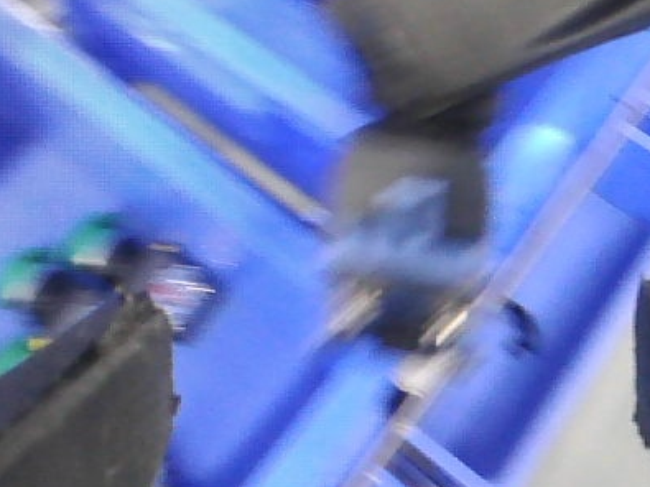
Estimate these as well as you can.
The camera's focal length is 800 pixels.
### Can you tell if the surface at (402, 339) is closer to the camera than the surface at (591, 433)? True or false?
true

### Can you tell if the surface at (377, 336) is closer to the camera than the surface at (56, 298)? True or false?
true

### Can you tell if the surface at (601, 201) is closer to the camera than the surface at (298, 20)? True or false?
false

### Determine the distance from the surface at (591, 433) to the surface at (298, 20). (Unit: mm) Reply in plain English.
That's roughly 773 millimetres.

